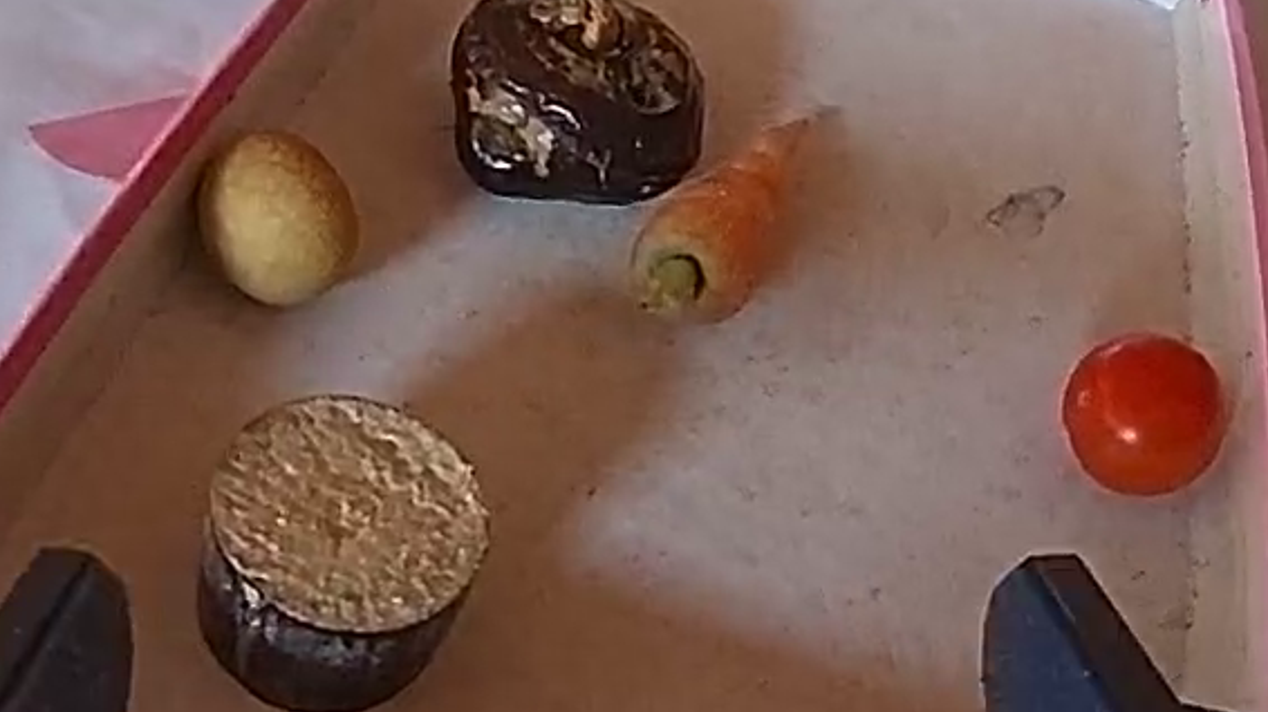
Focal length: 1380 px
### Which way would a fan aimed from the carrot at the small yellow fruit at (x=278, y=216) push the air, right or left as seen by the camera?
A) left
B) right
A

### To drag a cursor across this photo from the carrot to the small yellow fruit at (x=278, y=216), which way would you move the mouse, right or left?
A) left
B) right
A

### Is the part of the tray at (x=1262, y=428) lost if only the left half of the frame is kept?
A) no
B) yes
B

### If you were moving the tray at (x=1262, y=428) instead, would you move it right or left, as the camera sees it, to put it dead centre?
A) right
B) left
B

